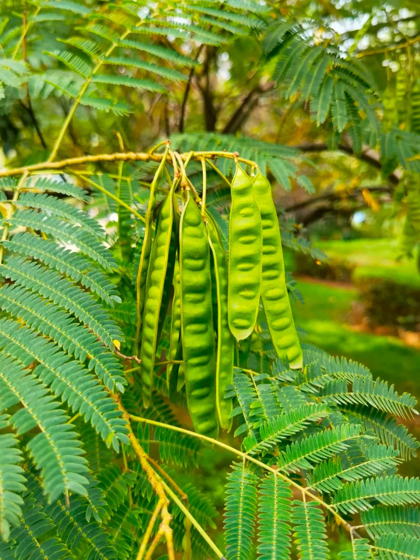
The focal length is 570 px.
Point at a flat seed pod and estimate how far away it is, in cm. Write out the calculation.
Location: (275, 279)
Endpoints: (259, 173), (291, 366)
Size in the image = sqrt((291 - 259)**2 + (366 - 173)**2) = 196 px
Actual size ~ 11.4 cm
Depth = focal length * actual size / size in the image = 570 * 11.4 / 196 = 33.2 cm
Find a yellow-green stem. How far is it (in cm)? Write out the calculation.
Location: (109, 195)
Endpoints: (72, 171), (145, 220)
Size in the image = sqrt((145 - 72)**2 + (220 - 171)**2) = 88 px
Actual size ~ 5.8 cm
Depth = focal length * actual size / size in the image = 570 * 5.8 / 88 = 37.6 cm
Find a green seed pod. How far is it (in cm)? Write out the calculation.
Location: (198, 321)
Endpoints: (189, 193), (204, 433)
Size in the image = sqrt((204 - 189)**2 + (433 - 193)**2) = 240 px
Actual size ~ 13.1 cm
Depth = focal length * actual size / size in the image = 570 * 13.1 / 240 = 31.1 cm
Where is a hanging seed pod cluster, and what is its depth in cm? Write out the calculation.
Location: (210, 292)
Endpoints: (203, 158), (203, 433)
Size in the image = 433 - 158 = 275 px
Actual size ~ 15.3 cm
Depth = focal length * actual size / size in the image = 570 * 15.3 / 275 = 31.7 cm
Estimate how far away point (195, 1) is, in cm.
42.1
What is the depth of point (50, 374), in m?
0.267
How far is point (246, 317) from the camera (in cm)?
31.7
